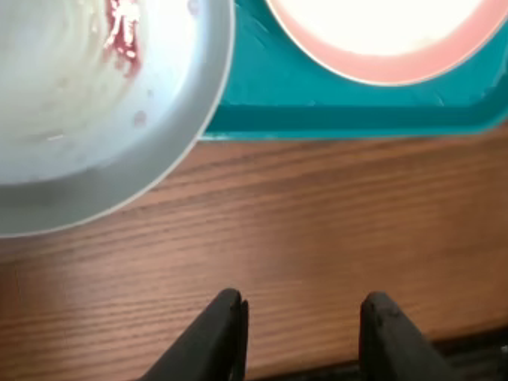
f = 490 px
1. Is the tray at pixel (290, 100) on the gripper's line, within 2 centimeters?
No
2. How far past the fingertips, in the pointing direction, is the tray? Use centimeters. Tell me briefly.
19.4 centimeters ahead.
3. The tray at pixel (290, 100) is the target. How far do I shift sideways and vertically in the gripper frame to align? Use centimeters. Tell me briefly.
Move 0.7 centimeters left and 3.1 centimeters down.
